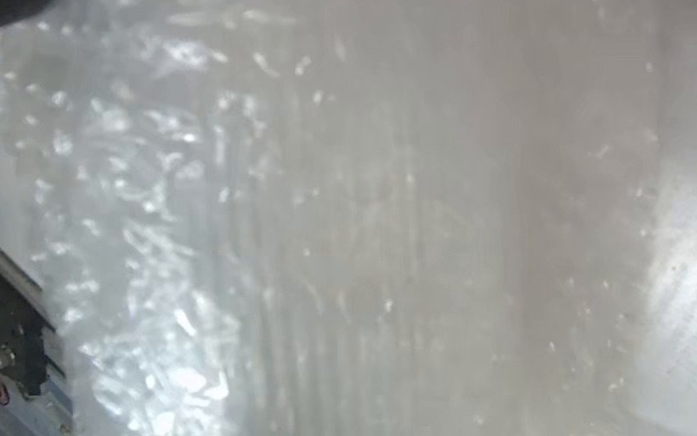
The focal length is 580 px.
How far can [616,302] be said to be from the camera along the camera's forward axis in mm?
133

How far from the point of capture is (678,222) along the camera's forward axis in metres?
0.117

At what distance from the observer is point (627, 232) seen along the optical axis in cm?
12.5

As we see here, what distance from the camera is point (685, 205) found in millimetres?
115

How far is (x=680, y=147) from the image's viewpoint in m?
0.111

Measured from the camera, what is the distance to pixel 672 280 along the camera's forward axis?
12.2 centimetres

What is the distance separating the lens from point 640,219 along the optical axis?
0.400 feet

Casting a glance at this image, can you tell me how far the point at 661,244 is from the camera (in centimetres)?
12.1

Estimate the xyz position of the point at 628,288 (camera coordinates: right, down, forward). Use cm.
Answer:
(6.7, 1.6, 12.9)

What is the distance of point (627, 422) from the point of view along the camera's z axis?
142 mm
